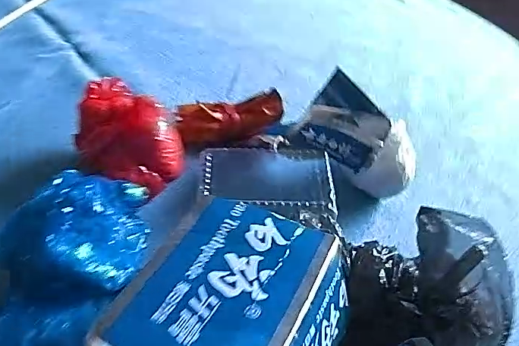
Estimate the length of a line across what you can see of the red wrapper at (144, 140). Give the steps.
Actual span ≈ 7.3 cm
Endpoints: (80, 114), (183, 157)
Span in the image = √((183 − 80)² + (157 − 114)²) = 112 px
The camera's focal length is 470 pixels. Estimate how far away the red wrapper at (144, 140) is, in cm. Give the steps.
Distance = focal length × actual span ÷ span in the image = 470 × 7.3 ÷ 112 = 30.6 cm
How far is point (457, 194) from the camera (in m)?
0.29
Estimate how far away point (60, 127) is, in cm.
35.0
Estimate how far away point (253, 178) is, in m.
0.26
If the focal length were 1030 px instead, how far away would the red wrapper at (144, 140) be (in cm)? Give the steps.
Distance = focal length × actual span ÷ span in the image = 1030 × 7.3 ÷ 112 = 67.1 cm
